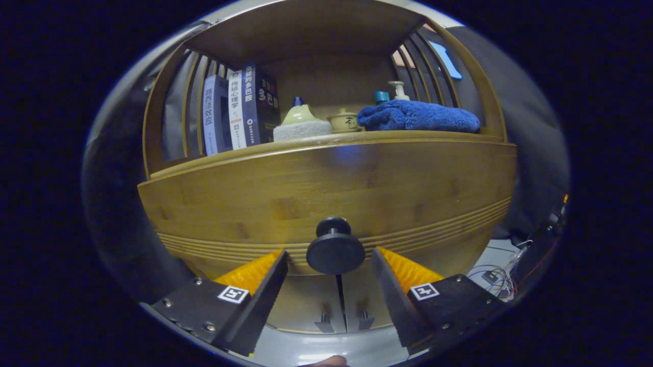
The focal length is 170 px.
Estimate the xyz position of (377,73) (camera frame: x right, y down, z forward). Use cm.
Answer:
(16.0, -44.6, 40.3)

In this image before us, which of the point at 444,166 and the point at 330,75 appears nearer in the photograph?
the point at 444,166

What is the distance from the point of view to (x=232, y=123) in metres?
0.294

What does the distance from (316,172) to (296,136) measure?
85 millimetres

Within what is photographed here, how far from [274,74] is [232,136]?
31.1 cm

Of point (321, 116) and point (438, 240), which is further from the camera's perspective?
point (321, 116)

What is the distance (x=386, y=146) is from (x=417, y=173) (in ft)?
0.130

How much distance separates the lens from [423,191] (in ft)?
0.444

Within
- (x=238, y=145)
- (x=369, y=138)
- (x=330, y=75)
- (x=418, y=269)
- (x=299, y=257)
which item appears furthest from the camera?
(x=330, y=75)

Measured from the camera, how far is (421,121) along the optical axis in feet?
0.545

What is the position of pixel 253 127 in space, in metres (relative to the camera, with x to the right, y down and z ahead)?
(-0.160, -0.151, 0.301)

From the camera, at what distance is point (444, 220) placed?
5.79 inches

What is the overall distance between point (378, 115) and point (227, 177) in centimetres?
21.8

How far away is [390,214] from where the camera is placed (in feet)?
0.461

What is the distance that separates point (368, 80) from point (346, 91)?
9.2 centimetres

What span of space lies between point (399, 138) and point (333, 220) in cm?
9.7

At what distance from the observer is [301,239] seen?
0.472ft

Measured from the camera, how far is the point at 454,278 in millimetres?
65

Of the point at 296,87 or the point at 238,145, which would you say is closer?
the point at 238,145

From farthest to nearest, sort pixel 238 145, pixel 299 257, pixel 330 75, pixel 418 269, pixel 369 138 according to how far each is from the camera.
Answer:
1. pixel 330 75
2. pixel 238 145
3. pixel 299 257
4. pixel 369 138
5. pixel 418 269

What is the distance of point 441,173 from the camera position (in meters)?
0.131

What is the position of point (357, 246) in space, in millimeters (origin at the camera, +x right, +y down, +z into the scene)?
(21, 48, 116)

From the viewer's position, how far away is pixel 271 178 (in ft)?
0.413
